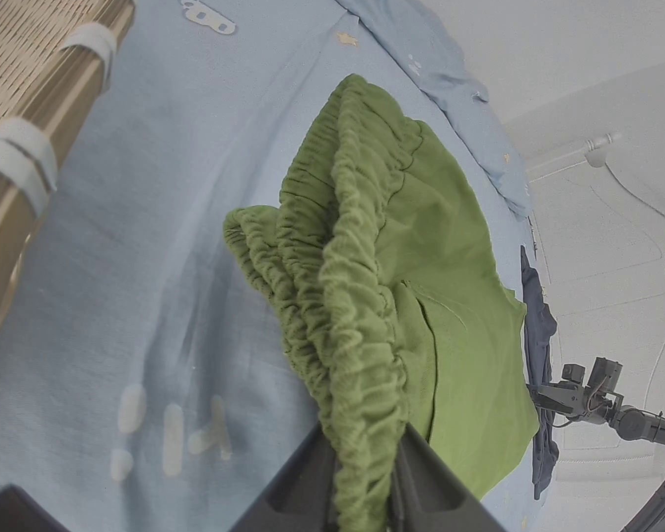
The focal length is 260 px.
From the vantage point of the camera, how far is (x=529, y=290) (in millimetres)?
520

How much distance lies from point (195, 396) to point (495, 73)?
179.9 cm

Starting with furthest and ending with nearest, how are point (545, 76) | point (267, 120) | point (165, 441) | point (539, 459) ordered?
1. point (545, 76)
2. point (539, 459)
3. point (267, 120)
4. point (165, 441)

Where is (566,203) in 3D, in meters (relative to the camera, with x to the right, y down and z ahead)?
(1.012, -0.297, 0.830)

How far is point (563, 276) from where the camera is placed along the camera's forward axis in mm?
761

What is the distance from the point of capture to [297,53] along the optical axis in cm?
18.6

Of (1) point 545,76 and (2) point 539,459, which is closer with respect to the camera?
(2) point 539,459

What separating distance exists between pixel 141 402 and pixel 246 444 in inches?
1.81

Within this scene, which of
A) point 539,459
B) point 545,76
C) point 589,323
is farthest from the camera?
point 545,76

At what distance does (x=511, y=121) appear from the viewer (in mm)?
1301

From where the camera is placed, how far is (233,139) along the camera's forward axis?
5.02 inches

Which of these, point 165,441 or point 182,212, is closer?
point 165,441

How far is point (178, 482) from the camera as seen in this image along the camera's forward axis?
6.9cm

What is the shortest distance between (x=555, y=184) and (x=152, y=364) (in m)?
1.426

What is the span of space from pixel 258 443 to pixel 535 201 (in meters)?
1.373

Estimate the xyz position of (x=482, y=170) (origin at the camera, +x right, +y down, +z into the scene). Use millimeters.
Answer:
(360, -240, 543)

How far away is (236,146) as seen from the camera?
128 mm

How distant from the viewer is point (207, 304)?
100 millimetres

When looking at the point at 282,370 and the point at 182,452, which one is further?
the point at 282,370

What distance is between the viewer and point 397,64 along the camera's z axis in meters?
0.360

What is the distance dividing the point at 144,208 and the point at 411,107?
36.7 cm

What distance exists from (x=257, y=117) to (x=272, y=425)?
0.545 feet

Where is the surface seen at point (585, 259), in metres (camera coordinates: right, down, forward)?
(0.974, -0.045, 0.704)
